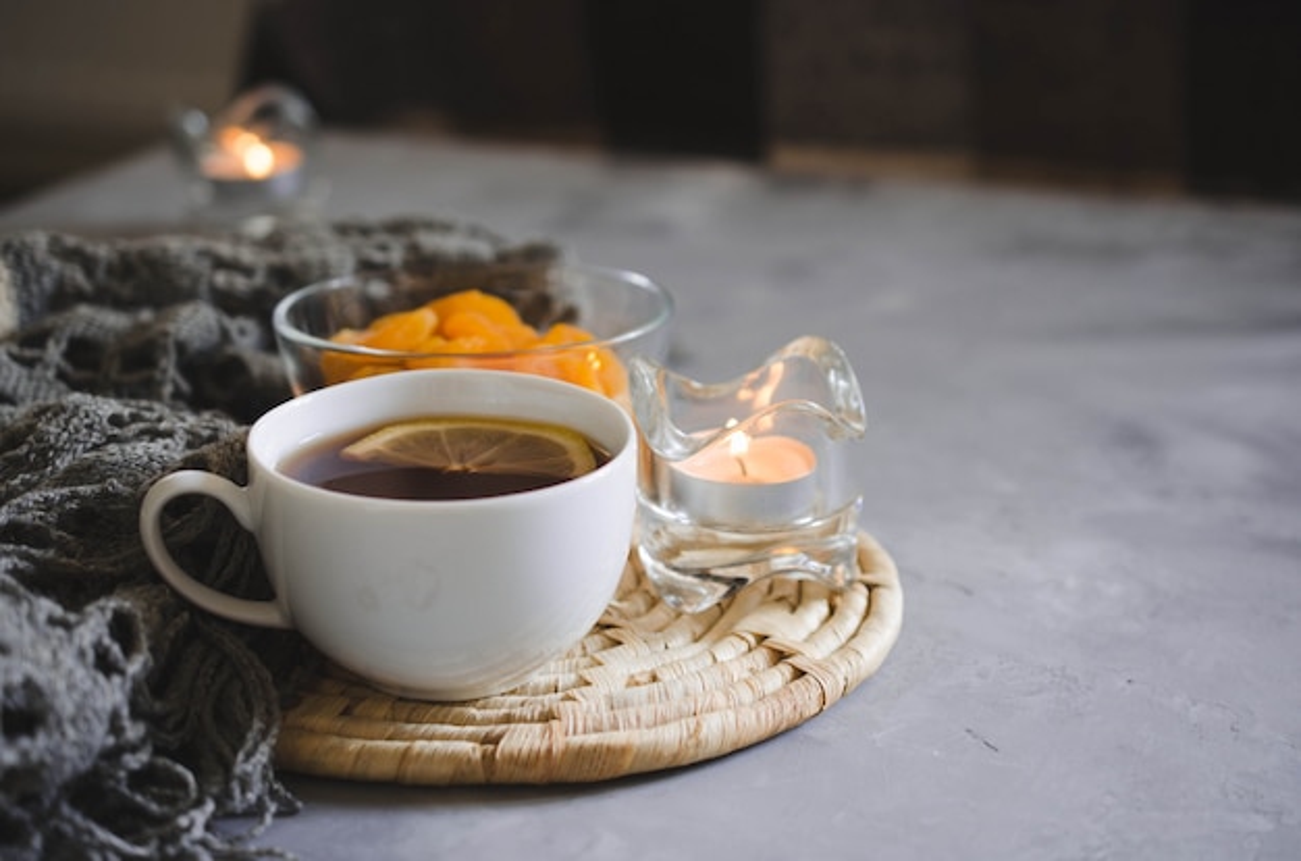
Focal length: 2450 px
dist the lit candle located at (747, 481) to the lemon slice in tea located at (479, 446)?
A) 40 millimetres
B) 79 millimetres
B)
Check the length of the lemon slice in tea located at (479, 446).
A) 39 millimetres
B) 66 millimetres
B)
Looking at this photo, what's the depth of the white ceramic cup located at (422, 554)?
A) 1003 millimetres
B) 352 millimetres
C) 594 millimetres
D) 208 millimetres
C)
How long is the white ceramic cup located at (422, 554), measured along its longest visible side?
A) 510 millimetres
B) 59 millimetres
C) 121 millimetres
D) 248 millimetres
C)
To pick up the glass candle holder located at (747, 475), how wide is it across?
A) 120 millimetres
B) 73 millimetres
B)
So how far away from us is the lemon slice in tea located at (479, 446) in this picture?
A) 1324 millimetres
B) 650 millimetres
B)
